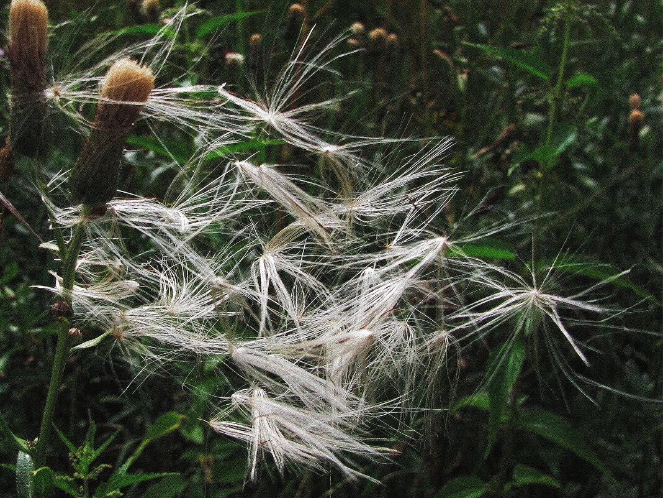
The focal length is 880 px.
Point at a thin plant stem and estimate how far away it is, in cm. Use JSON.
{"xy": [62, 339], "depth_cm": 12.7}
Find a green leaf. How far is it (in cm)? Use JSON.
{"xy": [600, 275], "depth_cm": 15.4}
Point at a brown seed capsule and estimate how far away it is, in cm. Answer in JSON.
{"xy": [110, 131], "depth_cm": 12.6}
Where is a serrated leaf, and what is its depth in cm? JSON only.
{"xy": [502, 385], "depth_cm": 15.6}
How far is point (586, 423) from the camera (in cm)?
20.4
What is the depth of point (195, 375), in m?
0.152
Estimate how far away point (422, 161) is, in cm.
15.8
